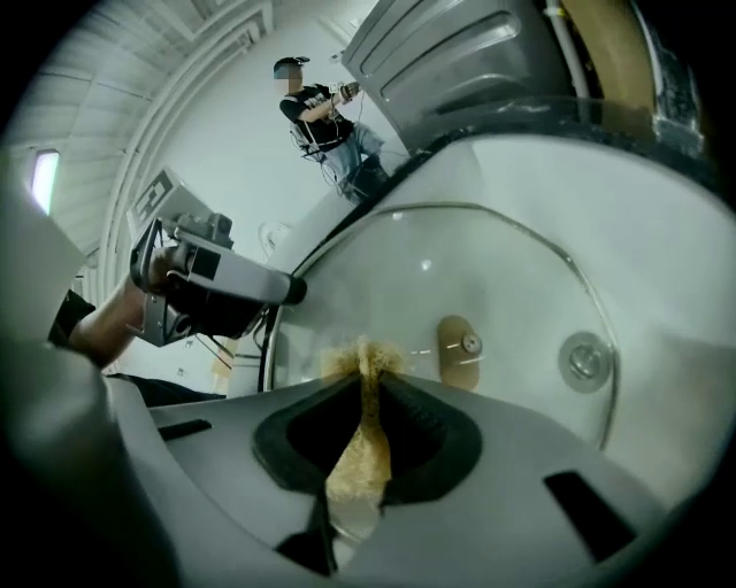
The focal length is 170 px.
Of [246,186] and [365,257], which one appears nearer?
[365,257]

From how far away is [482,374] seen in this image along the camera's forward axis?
141 millimetres

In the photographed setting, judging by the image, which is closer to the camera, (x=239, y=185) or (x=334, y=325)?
(x=334, y=325)

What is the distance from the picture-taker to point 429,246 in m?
0.192

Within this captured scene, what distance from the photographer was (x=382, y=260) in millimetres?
199

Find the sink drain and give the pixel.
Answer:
(584, 360)

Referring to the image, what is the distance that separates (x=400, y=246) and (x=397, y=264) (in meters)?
0.022

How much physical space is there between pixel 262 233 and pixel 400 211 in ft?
7.325

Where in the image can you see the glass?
(482, 287)

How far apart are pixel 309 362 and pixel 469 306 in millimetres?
181

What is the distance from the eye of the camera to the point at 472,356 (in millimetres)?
129

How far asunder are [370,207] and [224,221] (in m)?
0.158

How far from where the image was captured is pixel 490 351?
14.7cm

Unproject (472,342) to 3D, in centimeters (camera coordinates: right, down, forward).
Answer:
(8.3, 4.1, 12.7)

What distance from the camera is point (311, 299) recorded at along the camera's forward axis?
8.14 inches

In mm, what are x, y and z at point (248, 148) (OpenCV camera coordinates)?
(-1275, -1519, 1299)

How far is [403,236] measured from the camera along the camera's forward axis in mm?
195

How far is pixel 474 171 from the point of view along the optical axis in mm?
172

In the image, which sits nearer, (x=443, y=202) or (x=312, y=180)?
(x=443, y=202)
